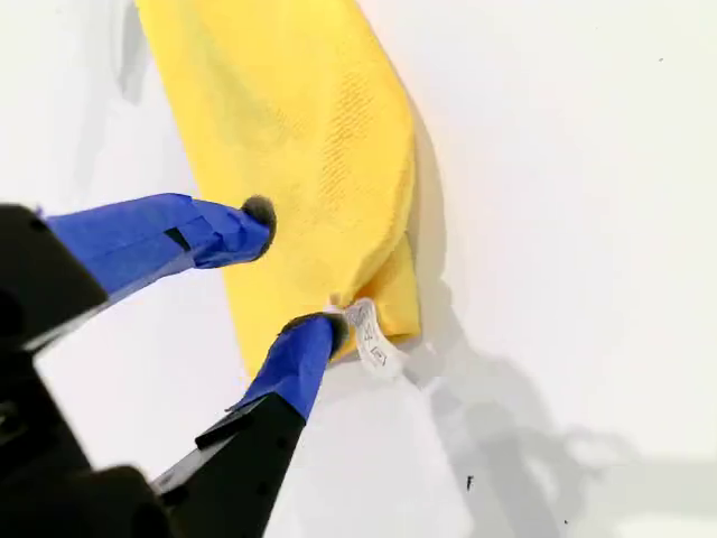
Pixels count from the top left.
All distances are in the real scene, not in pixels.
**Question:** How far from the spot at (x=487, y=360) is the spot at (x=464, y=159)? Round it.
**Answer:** About 7 cm.

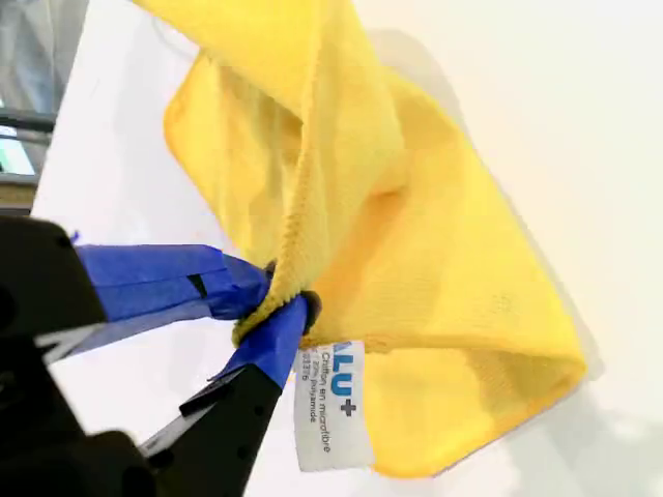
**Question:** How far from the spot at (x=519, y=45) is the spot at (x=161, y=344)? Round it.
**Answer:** About 39 cm.

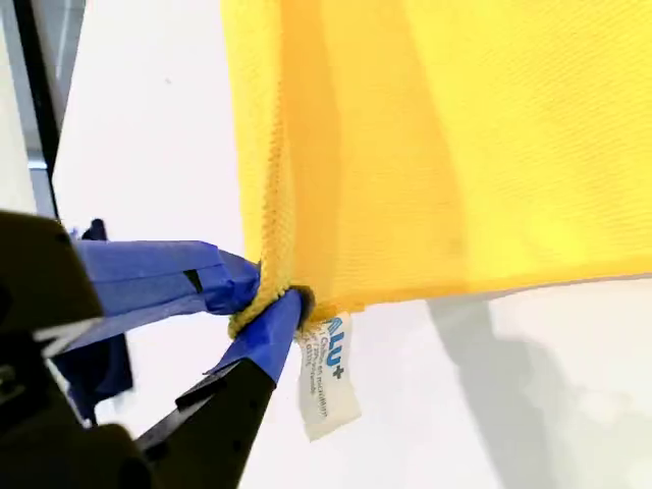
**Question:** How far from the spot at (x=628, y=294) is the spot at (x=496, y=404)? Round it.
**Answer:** About 7 cm.

